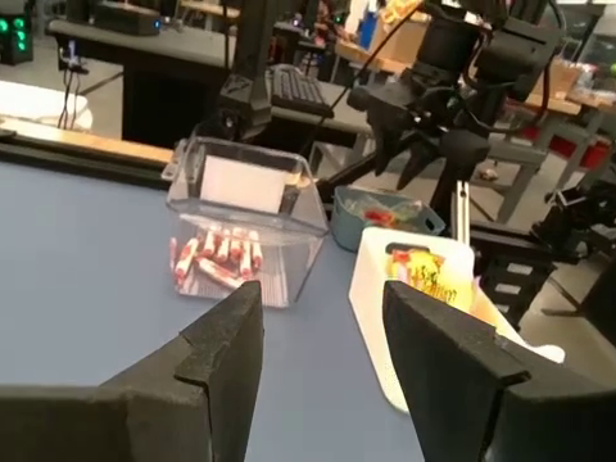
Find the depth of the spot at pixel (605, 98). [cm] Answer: 352.2cm
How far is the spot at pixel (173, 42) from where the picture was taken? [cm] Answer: 99.0cm
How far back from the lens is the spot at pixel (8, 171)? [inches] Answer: 21.8in
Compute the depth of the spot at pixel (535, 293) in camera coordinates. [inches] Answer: 30.0in
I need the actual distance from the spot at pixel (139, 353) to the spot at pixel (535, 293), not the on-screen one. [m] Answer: 0.692m
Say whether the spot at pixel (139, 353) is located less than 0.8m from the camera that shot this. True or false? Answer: True
